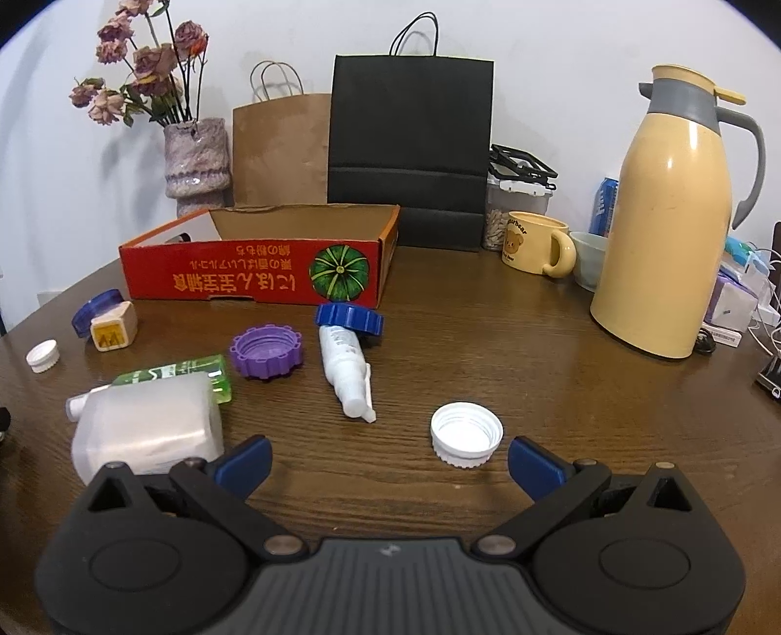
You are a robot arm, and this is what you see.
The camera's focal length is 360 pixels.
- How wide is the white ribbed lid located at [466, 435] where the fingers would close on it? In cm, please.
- Approximately 4.1 cm.
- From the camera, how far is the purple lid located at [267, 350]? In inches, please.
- 10.3 in.
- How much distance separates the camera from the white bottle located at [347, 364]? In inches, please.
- Roughly 9.2 in from the viewpoint.
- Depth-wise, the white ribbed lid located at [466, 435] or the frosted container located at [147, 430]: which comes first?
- The closer one is the frosted container.
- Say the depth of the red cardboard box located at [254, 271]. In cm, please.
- Close to 34.4 cm.
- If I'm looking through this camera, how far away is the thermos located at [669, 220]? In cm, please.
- I'd estimate 24.8 cm.
